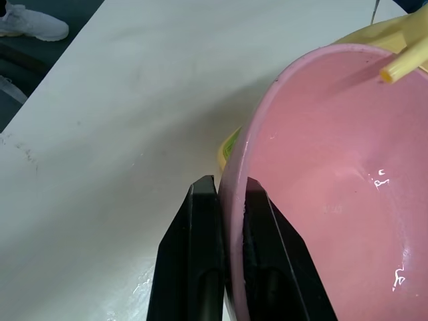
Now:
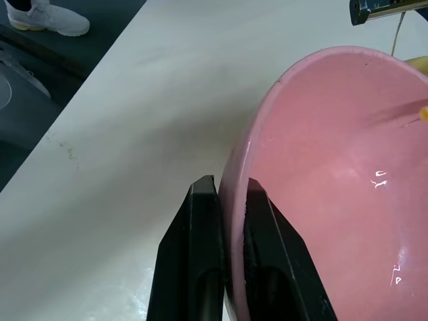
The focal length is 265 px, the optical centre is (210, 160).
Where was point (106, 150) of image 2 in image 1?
[69, 151]
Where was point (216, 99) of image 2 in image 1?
[189, 92]
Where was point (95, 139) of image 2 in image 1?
[56, 139]
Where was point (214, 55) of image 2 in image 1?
[186, 47]
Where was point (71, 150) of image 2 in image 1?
[29, 152]
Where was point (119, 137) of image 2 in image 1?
[83, 136]
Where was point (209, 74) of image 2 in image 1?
[182, 66]
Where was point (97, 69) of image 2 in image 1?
[59, 65]
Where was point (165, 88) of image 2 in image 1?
[134, 82]
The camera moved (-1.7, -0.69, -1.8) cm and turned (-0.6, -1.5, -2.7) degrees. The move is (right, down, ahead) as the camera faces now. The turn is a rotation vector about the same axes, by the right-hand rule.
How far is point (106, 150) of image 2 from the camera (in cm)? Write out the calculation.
Same point in image 1: (69, 151)
Lens distortion: small
Without the rotation = (69, 151) rotated by (0.6, 1.5, 2.7) degrees = (78, 142)
Shift in x = 78 - 106 = -28 px
Pixels from centre = 78 - 210 = -132 px
Depth = (focal length · move right - pixels from centre · move ahead) / shift = (265 · (-1.7) - (-132) · (-1.8)) / (-28) = (-450.5 - 237.6) / (-28) = -688.1 / (-28) = 24.6 cm
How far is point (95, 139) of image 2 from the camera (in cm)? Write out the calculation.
Same point in image 1: (56, 139)
Lens distortion: small
Without the rotation = (56, 139) rotated by (0.6, 1.5, 2.7) degrees = (66, 130)
Shift in x = 66 - 95 = -29 px
Pixels from centre = 66 - 210 = -144 px
Depth = (focal length · move right - pixels from centre · move ahead) / shift = (265 · (-1.7) - (-144) · (-1.8)) / (-29) = (-450.5 - 259.2) / (-29) = -709.7 / (-29) = 24.5 cm
